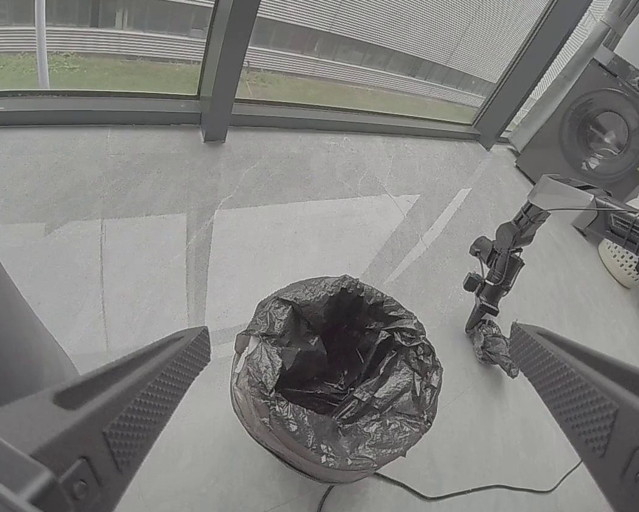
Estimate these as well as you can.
Estimate, in the real 3D scene, the distance from pixel <345, 49> to pixel <484, 110>.
Options: 1.007 m | 0.627 m
Answer:
1.007 m
What's the z-distance of pixel <316, 11> from the camera?
Options: 0.737 m | 0.101 m | 0.196 m | 0.380 m
Answer:
0.737 m
Depth reading at pixel <484, 110>?
Options: 0.335 m | 0.699 m | 1.456 m
Answer:
1.456 m
Depth reading at pixel <345, 49>?
Options: 0.484 m | 0.890 m
Answer:
0.890 m
Quick one: pixel <475, 429> nearer the lens than pixel <502, 88>?
Options: No | Yes
Answer:
Yes
At what distance from the camera does pixel <107, 197> appear?
Options: 0.637 m | 0.379 m | 0.134 m | 0.226 m
Answer:
0.637 m
Is pixel <102, 200> at less than 0.25 m from the camera?
Options: No | Yes
Answer:
No
